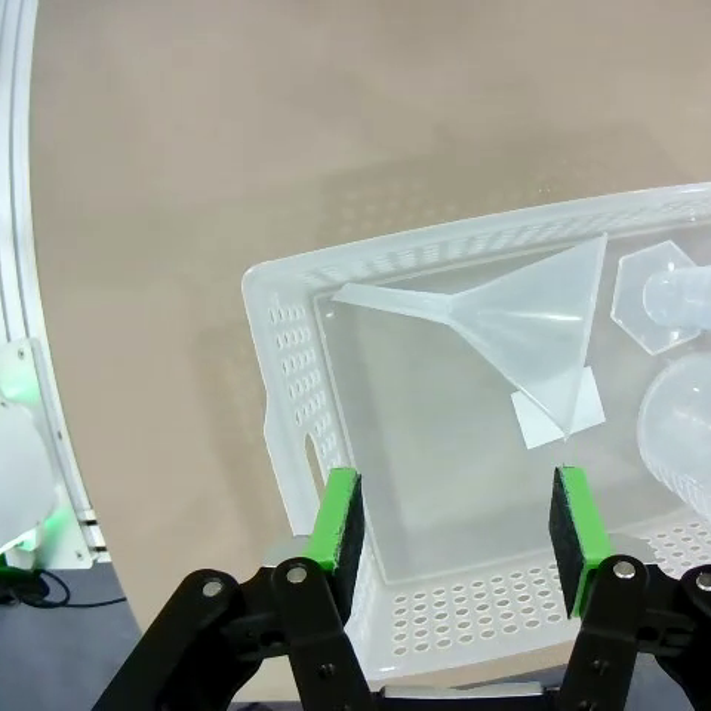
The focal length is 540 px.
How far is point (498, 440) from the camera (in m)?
0.304
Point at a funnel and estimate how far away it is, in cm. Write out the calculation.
Location: (526, 319)
Opposite edges: (337, 292), (588, 336)
Apparent size = √((588 − 337)² + (336 − 292)²) = 255 px
Real size ≈ 14.3 cm
Depth = focal length × real size ÷ apparent size = 540 × 14.3 ÷ 255 = 30.3 cm
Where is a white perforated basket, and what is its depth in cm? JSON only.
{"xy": [456, 585], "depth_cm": 30.9}
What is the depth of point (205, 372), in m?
0.295
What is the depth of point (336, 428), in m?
0.296
